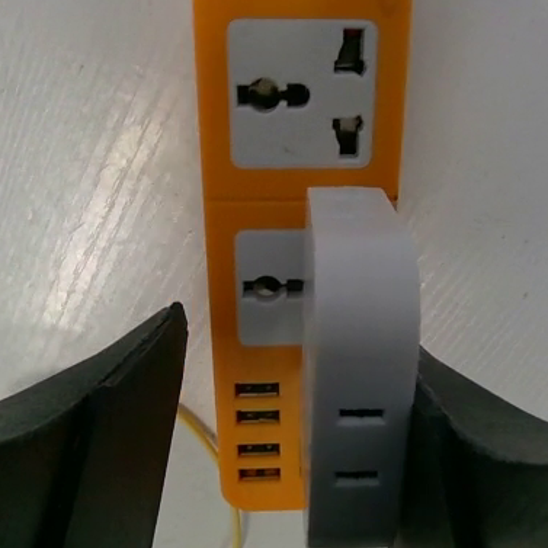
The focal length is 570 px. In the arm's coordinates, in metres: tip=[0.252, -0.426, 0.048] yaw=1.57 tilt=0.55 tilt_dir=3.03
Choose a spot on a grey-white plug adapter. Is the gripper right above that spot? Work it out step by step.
Grey-white plug adapter: pixel (361, 368)
Spot straight below the gripper: (274, 318)
Offset right in the image ≈ 0.013 m
Offset up in the image ≈ 0.017 m, after correcting for the viewing angle (in raw pixels, the point is below the landing spot)
Image right, in the arm's axes = (cos(yaw), sin(yaw)) = (cos(1.57), sin(1.57)) = (0.001, 1.000)
Image up, in the arm's axes = (-sin(yaw), cos(yaw)) = (-1.000, 0.001)
Move = offset right × image right + offset up × image up = 0.013 × (0.001, 1.000) + 0.017 × (-1.000, 0.001) = (-0.017, 0.013) m
Target = tip + move = (0.252, -0.426) + (-0.017, 0.013) = (0.235, -0.413) m
Length of the move = √((-0.017)² + 0.013²) = 0.021 m
Lined up (within 0.02 m)? 0.021 ≥ 0.02, so no
